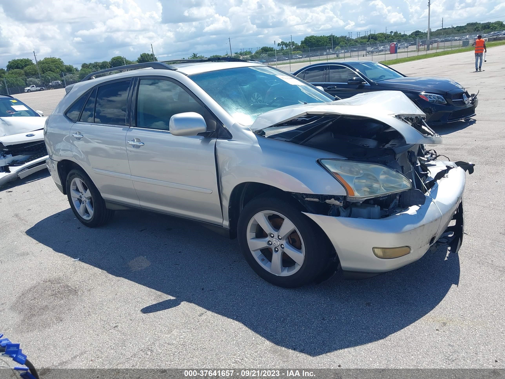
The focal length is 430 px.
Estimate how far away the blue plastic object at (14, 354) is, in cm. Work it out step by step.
Edges: (6, 344), (26, 360)
Physical span ≈ 13.6 cm
Span in the image = sqrt((26 - 6)^2 + (360 - 344)^2) = 26 px
Depth = focal length * physical span / span in the image = 430 * 13.6 / 26 = 224.9 cm
